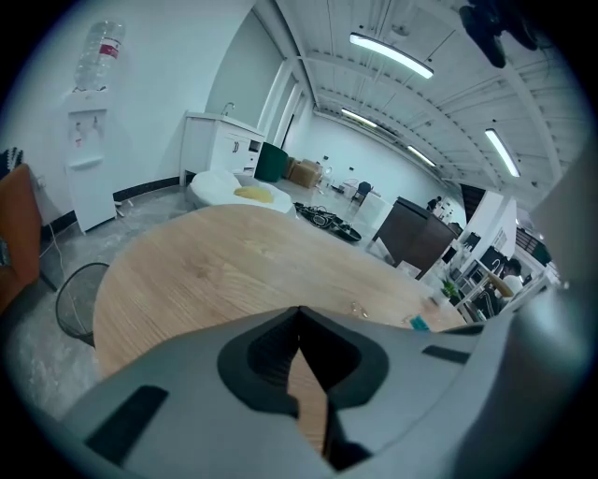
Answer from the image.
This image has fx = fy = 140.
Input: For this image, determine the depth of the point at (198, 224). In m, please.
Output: It's 0.249 meters away.
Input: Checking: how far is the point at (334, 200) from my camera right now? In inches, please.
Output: About 142.2 inches from the camera.
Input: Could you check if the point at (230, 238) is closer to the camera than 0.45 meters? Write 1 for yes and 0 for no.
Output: 1
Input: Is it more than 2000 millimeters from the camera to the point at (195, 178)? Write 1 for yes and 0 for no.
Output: 0
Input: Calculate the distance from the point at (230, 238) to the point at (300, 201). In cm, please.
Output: Estimated: 218.4 centimeters.
